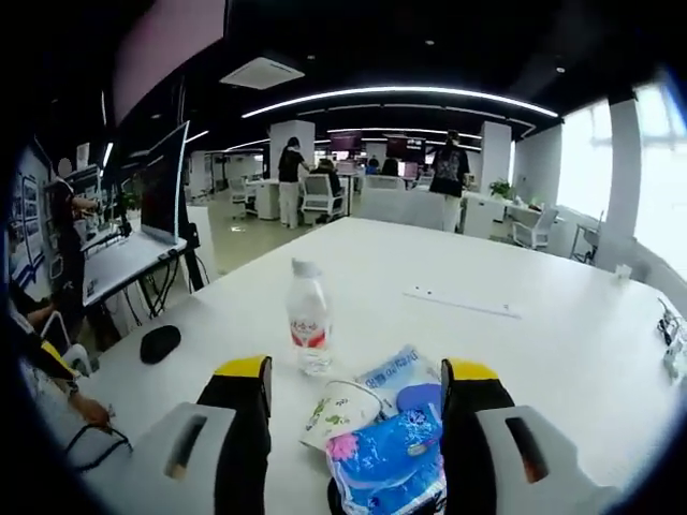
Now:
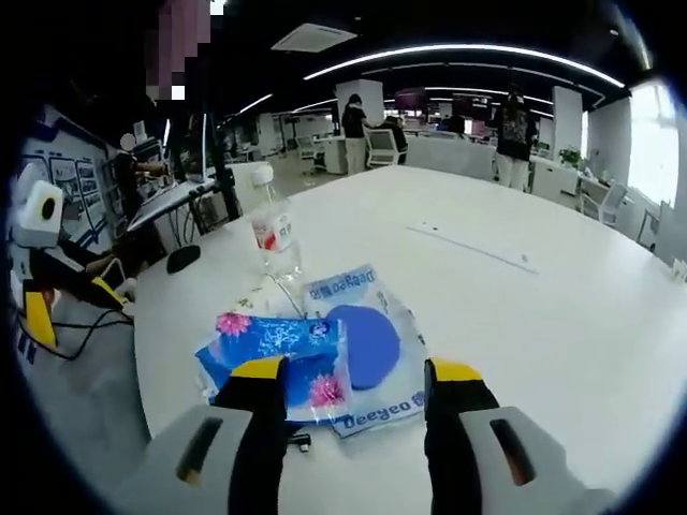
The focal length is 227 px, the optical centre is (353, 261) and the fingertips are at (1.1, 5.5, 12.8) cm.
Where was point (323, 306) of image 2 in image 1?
[386, 393]
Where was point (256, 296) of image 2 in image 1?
[344, 409]
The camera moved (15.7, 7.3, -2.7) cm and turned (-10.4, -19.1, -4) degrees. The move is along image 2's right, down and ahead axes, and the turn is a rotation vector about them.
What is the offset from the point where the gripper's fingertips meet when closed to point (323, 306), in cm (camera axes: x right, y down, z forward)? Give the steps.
Same point in image 1: (386, 393)
Lens distortion: significant, but it mostly cancels in the depth
Without the rotation = (386, 393) rotated by (10.4, 19.1, 4) degrees = (455, 357)
Shift in x = 455 − 323 = 132 px
Pixels from centre = 455 − 353 = 102 px
Depth = (focal length × move right − pixels from centre × move ahead) / shift = (227 × 15.7 − 102 × (-2.7)) / 132 = (3563.9 − (-275.4)) / 132 = 3839.3 / 132 = 29.1 cm
Right of the camera = (x − centre x) × depth / focal length = (323 − 353) × 29.1 / 227 = -3.8 cm
Down from the camera = (y − centre y) × depth / focal length = (306 − 261) × 29.1 / 227 = 5.8 cm
Offset = (right, down, depth) − fingertips = (-3.8, 5.8, 29.1) − (1.1, 5.5, 12.8) = (-4.9, 0.3, 16.3) cm
If I closed now, would that point be between the fingertips? no
